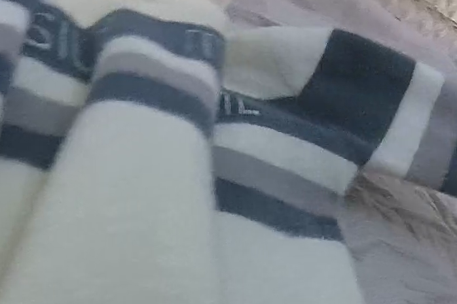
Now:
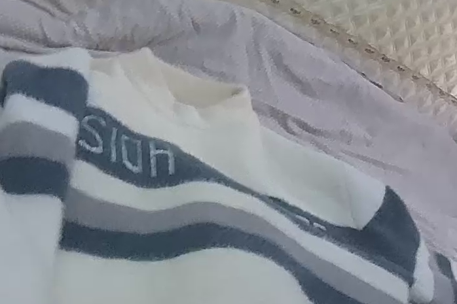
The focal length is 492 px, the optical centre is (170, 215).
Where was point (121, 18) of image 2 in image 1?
out of view
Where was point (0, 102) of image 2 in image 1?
out of view
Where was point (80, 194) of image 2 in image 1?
[21, 92]
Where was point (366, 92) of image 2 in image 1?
[364, 6]
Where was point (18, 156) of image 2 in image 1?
out of view
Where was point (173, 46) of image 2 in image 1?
out of view
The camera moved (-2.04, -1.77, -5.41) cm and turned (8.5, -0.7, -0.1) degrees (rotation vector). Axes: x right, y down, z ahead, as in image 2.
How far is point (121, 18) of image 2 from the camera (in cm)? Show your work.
Same point in image 1: out of view, so can't triangulate
Depth by eye: about 68.8 cm
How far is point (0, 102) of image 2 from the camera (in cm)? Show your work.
Same point in image 1: out of view, so can't triangulate
Depth by eye: about 38.8 cm
